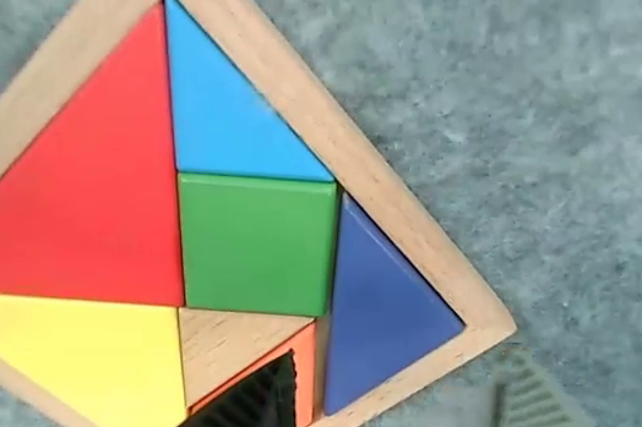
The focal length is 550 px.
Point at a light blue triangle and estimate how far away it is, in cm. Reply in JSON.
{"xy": [229, 132], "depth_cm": 11.7}
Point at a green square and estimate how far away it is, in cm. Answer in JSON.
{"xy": [256, 234], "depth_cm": 12.9}
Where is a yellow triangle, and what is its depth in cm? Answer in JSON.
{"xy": [107, 359], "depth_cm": 15.1}
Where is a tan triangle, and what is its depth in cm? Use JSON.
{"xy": [223, 343], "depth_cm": 14.6}
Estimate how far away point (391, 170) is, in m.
0.123
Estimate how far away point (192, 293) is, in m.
0.138
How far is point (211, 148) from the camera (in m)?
0.119
